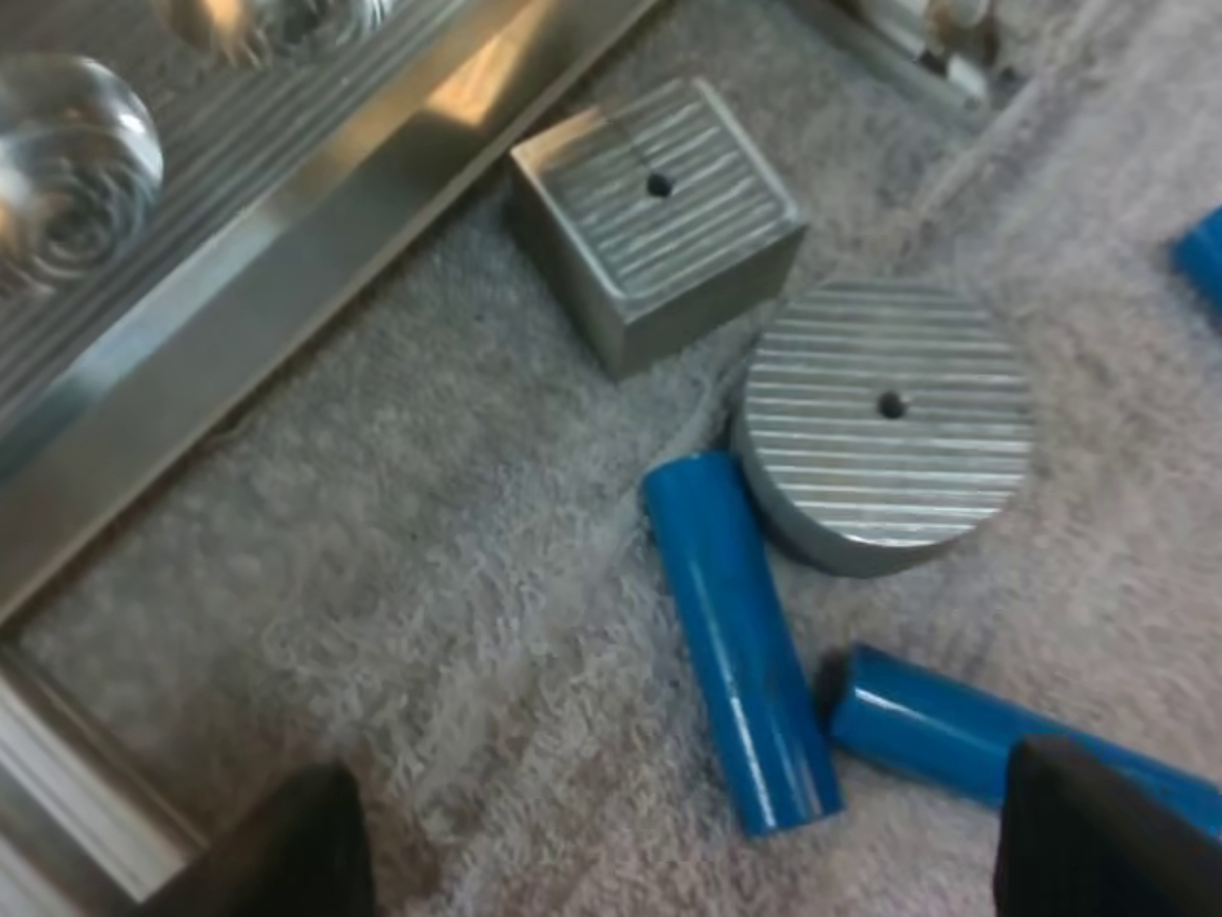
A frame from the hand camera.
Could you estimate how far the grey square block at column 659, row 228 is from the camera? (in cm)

20.5 cm

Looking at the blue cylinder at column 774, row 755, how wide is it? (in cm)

1.7 cm

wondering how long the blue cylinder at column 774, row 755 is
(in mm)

64 mm

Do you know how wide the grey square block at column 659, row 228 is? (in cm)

4.6 cm

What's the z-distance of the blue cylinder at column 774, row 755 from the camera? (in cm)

19.0 cm

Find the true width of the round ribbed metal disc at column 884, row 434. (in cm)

5.0 cm

